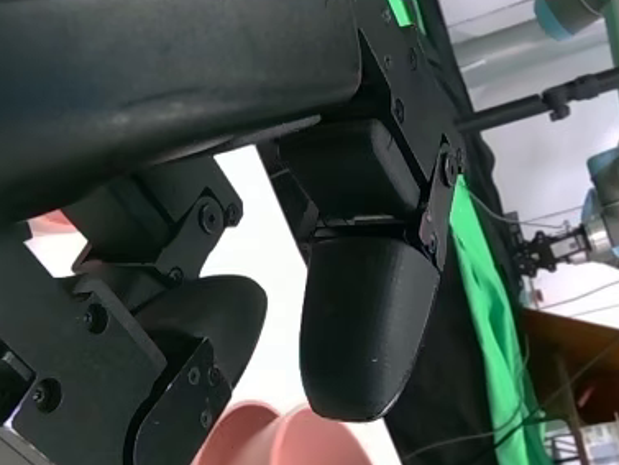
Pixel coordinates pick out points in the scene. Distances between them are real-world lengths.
As the crow flies, the point at (578, 178) to the point at (161, 378) is 210.6cm.
As the crow flies, the point at (146, 451) to the point at (403, 431) is 91.2cm.
As the crow flies, the point at (575, 283) to the point at (614, 161) is 81.4cm.
The depth of the point at (145, 199) is 12.0cm.
From the lens, the point at (403, 431) is about 95.1cm away.
